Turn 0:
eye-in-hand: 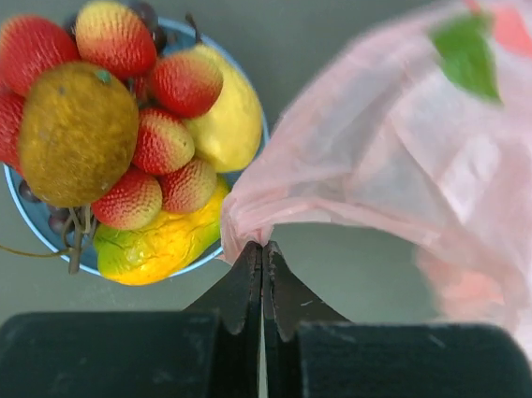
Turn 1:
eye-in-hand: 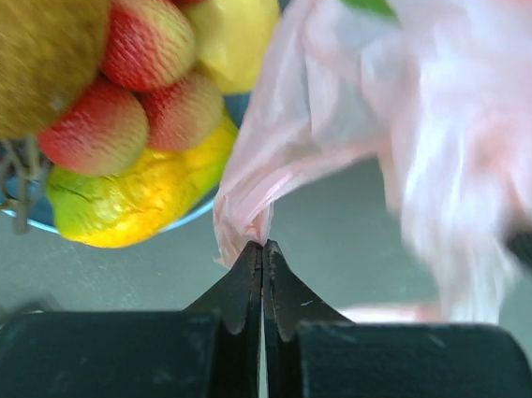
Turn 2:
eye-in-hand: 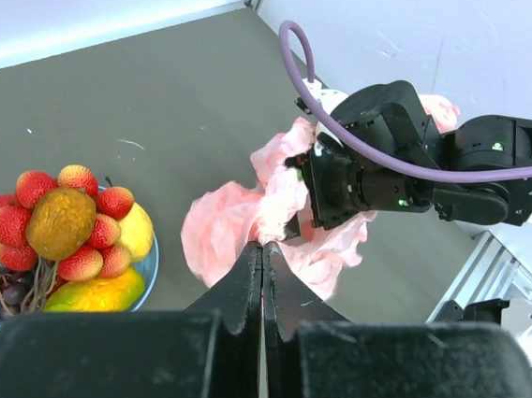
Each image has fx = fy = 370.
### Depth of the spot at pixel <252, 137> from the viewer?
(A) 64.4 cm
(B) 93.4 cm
A

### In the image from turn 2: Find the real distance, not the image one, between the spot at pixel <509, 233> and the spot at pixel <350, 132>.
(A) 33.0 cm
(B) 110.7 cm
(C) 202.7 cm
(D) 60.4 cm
D

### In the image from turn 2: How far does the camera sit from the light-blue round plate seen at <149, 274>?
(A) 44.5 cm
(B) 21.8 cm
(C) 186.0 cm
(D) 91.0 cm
A

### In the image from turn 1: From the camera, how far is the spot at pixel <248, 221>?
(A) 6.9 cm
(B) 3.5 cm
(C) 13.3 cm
C

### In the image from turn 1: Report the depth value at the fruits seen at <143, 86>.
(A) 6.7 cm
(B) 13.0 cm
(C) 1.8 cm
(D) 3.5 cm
B

